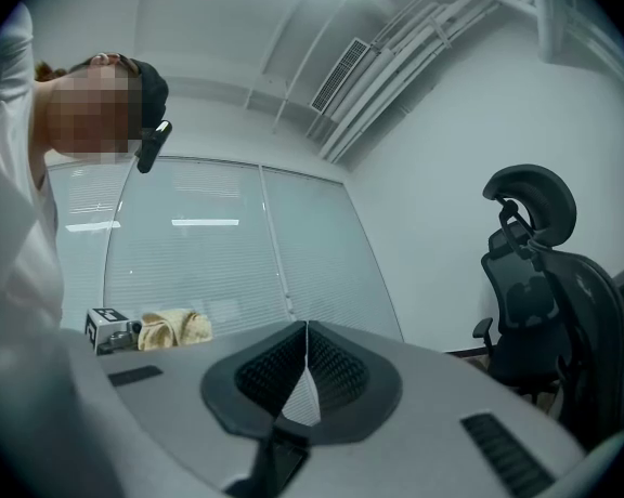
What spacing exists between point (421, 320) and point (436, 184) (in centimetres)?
140.9

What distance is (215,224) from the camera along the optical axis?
101.0cm

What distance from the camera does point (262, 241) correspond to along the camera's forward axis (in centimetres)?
114.5

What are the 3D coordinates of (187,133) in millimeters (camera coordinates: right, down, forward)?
(-1209, -1120, 1152)

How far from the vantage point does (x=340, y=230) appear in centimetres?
163.9

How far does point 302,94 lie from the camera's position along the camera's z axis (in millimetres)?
1664

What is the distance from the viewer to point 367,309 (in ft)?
4.541

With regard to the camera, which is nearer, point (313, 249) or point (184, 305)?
point (184, 305)

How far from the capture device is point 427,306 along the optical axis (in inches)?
55.76

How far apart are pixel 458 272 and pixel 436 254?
0.274 meters

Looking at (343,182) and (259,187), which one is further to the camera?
(343,182)

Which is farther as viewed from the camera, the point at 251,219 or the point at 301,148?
the point at 301,148

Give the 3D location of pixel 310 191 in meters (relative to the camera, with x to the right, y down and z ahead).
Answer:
(-0.017, -0.611, 1.659)

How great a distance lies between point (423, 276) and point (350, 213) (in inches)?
41.22

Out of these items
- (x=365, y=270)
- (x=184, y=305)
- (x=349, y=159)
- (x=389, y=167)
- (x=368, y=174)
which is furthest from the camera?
(x=349, y=159)

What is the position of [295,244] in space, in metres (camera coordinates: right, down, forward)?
(-0.133, -0.038, 1.281)

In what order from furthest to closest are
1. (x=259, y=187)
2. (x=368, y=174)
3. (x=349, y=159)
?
(x=349, y=159) > (x=368, y=174) > (x=259, y=187)

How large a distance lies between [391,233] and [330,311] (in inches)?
45.72

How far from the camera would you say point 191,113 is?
4.106 ft

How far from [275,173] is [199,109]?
4.372 feet

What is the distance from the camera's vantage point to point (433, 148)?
1.316 meters

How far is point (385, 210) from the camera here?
184.4 centimetres

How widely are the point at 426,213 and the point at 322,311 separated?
4.597ft
